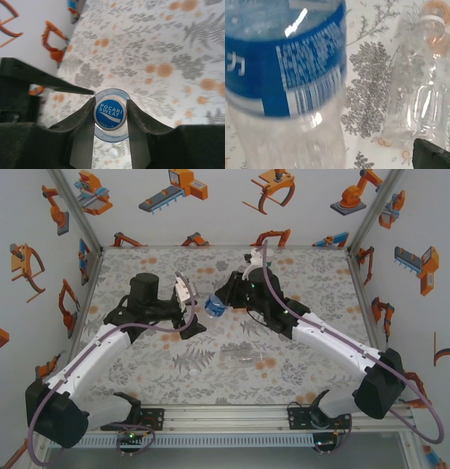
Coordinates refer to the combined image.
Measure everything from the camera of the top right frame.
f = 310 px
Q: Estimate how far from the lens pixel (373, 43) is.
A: 39.7 centimetres.
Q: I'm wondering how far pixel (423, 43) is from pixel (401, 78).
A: Roughly 5.5 centimetres in a straight line.
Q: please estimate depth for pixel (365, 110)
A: Pixel (365, 110) sits about 36.7 centimetres away.
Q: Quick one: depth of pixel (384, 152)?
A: Estimated at 35.1 centimetres.
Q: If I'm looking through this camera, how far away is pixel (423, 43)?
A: I'd say 39.8 centimetres.
